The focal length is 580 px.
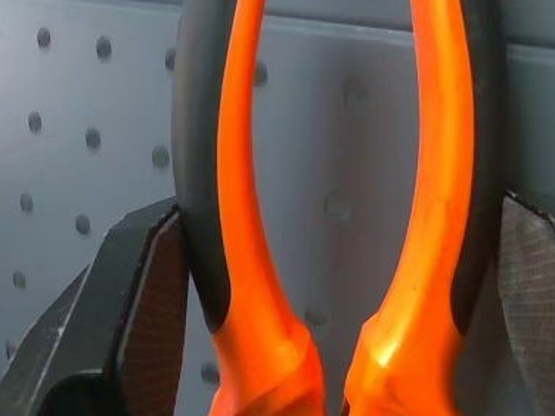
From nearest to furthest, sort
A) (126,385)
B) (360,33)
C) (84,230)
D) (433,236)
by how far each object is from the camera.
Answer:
1. (126,385)
2. (433,236)
3. (360,33)
4. (84,230)

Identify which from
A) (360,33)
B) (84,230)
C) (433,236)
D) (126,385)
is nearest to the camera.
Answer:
(126,385)

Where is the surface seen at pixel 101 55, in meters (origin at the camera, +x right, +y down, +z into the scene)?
(-0.047, -0.041, 0.152)

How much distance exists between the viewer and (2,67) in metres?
0.173

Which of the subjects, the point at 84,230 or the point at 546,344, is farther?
the point at 84,230

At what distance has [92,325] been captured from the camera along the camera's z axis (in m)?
0.068

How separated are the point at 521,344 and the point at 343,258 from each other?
0.143ft

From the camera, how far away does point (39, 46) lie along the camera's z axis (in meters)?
0.164

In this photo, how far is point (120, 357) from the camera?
65 mm

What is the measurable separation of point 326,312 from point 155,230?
5.6 cm

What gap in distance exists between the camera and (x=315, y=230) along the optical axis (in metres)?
0.127

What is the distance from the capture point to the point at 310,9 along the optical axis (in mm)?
122

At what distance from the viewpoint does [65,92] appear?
16.0cm

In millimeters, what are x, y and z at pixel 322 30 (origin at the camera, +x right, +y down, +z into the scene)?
(10, -38, 121)

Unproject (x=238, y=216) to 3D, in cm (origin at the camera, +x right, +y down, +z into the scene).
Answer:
(-0.6, 0.1, 8.7)

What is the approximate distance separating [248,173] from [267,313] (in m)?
0.021

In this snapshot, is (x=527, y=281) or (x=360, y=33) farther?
(x=360, y=33)

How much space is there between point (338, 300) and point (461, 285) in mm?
40

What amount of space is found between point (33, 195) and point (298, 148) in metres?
0.088

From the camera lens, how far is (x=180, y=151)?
0.283ft

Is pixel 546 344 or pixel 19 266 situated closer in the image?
pixel 546 344

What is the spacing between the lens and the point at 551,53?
0.100 m

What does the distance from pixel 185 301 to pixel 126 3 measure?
0.091 meters
